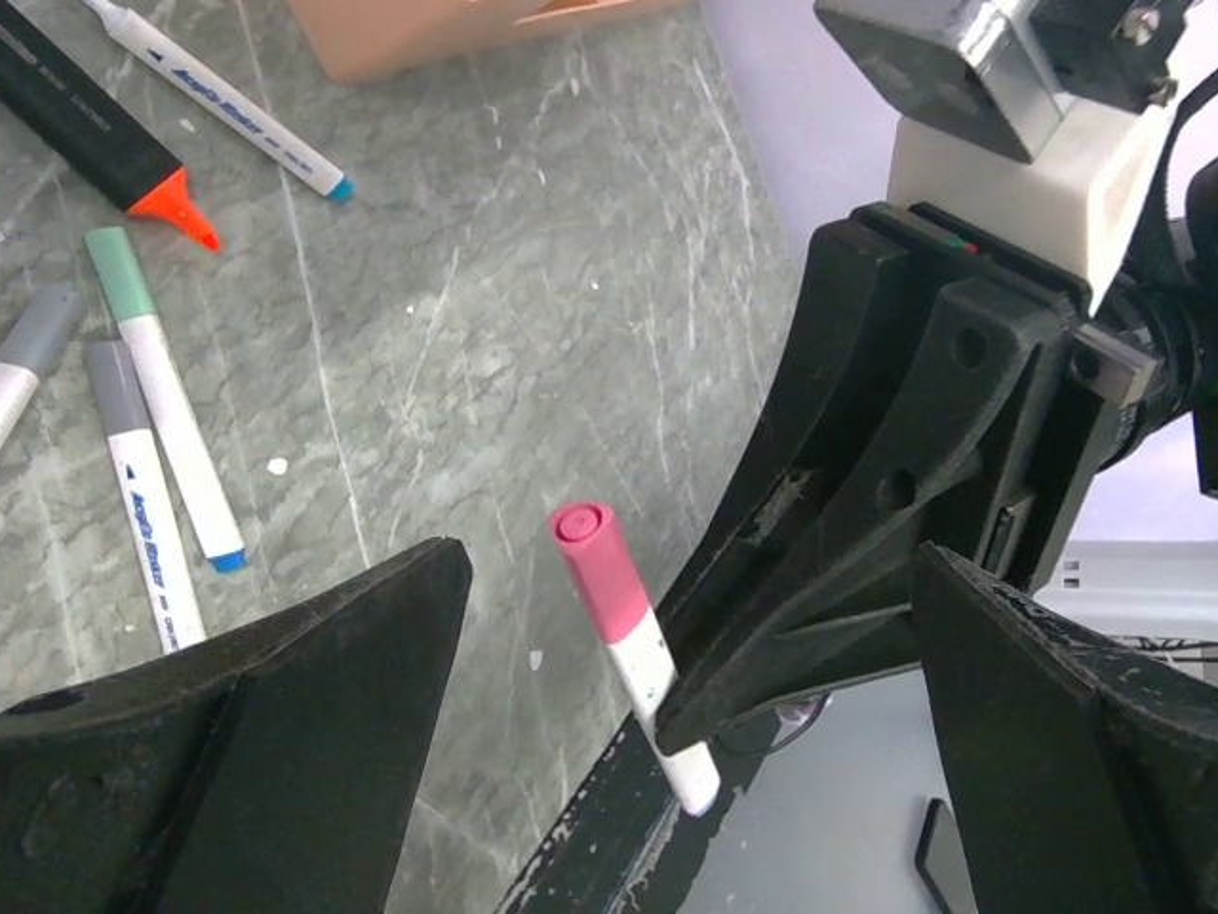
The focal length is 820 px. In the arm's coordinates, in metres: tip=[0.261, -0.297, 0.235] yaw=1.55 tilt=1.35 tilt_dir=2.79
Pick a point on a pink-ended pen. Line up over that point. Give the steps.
Pink-ended pen: at (589, 537)
Where the gripper would land: (158, 616)
Gap right in the image ≈ -0.010 m (as if seen from straight overhead; perspective puts the point's pixel right of the landing spot)
Gap up in the image ≈ 0.004 m
Image right, in the arm's axes = (cos(yaw), sin(yaw)) = (cos(1.55), sin(1.55)) = (0.021, 1.000)
Image up, in the arm's axes = (-sin(yaw), cos(yaw)) = (-1.000, 0.021)
Move = gap right * image right + gap up * image up = -0.010 * (0.021, 1.000) + 0.004 * (-1.000, 0.021) = (-0.004, -0.010) m
Goal = tip + move = (0.261, -0.297) + (-0.004, -0.010) = (0.257, -0.307) m
Length of the move = sqrt((-0.004)^2 + (-0.010)^2) = 0.011 m
Lined up before the move (within 0.02 m)? 0.011 < 0.02, so yes
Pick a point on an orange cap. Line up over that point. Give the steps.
Orange cap: at (164, 204)
Where the gripper would land: (158, 616)
Gap right in the image ≈ -0.028 m
Gap up in the image ≈ 0.137 m
Image right, in the arm's axes = (cos(yaw), sin(yaw)) = (cos(1.55), sin(1.55)) = (0.021, 1.000)
Image up, in the arm's axes = (-sin(yaw), cos(yaw)) = (-1.000, 0.021)
Move = gap right * image right + gap up * image up = -0.028 * (0.021, 1.000) + 0.137 * (-1.000, 0.021) = (-0.138, -0.025) m
Goal = tip + move = (0.261, -0.297) + (-0.138, -0.025) = (0.123, -0.322) m
Length of the move = sqrt((-0.138)^2 + (-0.025)^2) = 0.140 m
Lined up before the move (within 0.02 m)? 0.140 >= 0.02, so no
